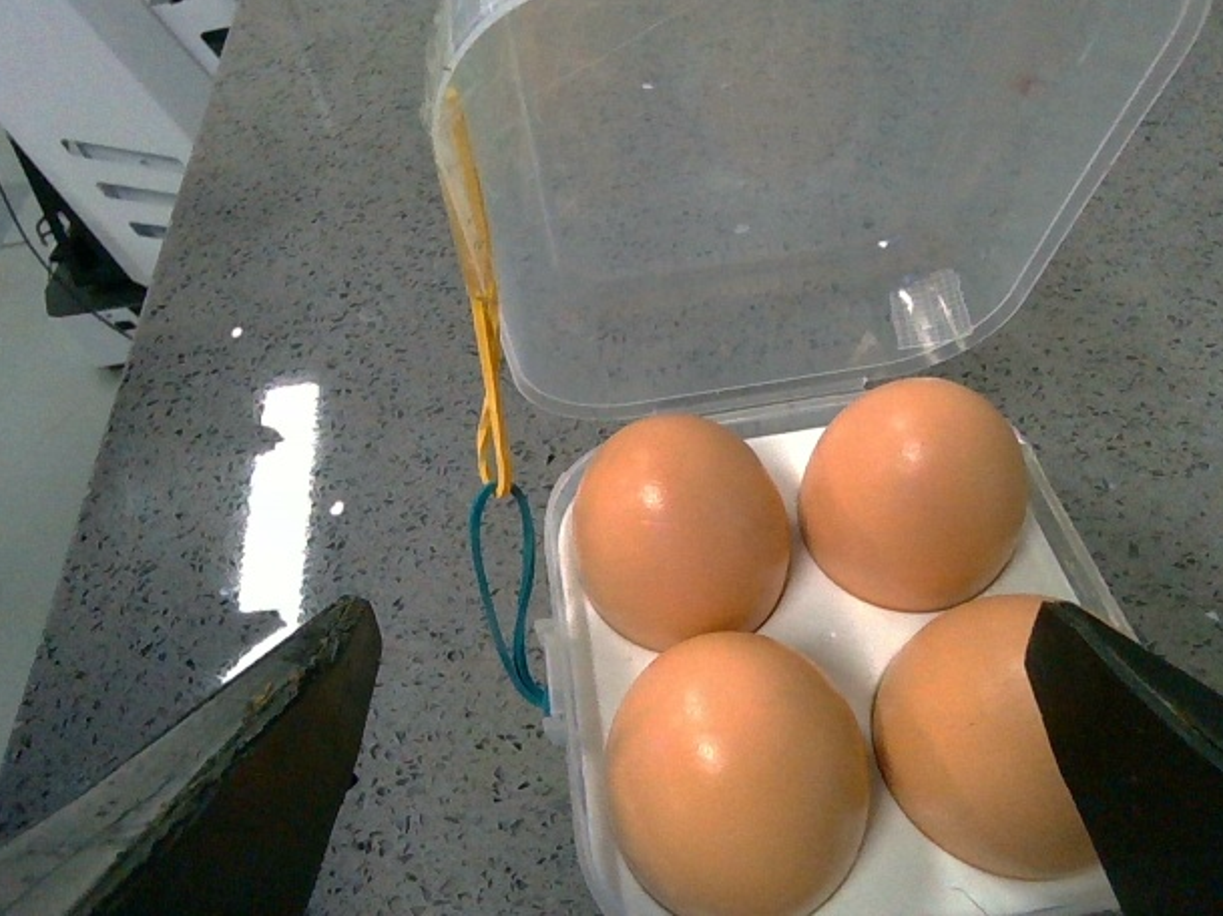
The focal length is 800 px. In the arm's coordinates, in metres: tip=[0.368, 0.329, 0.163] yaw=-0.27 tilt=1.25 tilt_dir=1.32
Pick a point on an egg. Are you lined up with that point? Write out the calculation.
Egg: at (738, 766)
Spot straight below the gripper: (688, 711)
Error right in the image ≈ 0.007 m
Error up in the image ≈ -0.009 m
Image right, in the arm's axes = (cos(yaw), sin(yaw)) = (cos(-0.27), sin(-0.27)) = (0.964, -0.267)
Image up, in the arm's axes = (-sin(yaw), cos(yaw)) = (0.267, 0.964)
Move = error right × image right + error up × image up = 0.007 × (0.964, -0.267) + (-0.009) × (0.267, 0.964) = (0.004, -0.011) m
New position = tip + move = (0.368, 0.329) + (0.004, -0.011) = (0.372, 0.318) m
Length of the move = √(0.004² + (-0.011)²) = 0.012 m
Lined up (within 0.02 m)? 0.012 < 0.02, so yes
